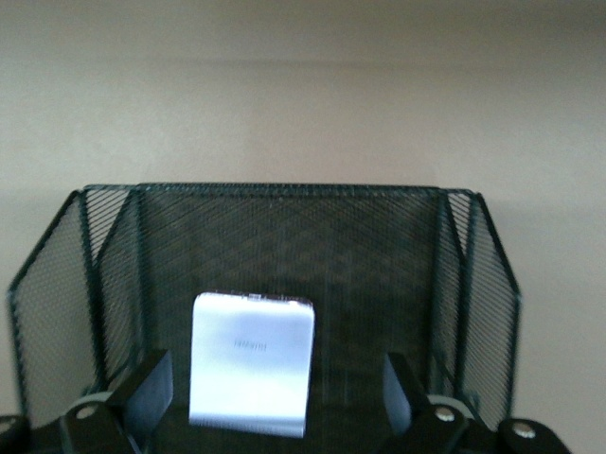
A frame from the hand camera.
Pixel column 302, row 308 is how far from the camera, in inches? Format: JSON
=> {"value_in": 8.5}
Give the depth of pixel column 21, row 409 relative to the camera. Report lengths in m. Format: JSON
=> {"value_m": 0.177}
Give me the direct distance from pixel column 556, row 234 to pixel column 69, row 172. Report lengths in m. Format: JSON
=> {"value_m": 0.395}
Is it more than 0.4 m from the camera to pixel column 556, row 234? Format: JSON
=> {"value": false}
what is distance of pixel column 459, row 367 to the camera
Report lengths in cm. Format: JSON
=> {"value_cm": 23.9}
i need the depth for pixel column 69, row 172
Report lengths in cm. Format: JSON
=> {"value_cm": 29.2}
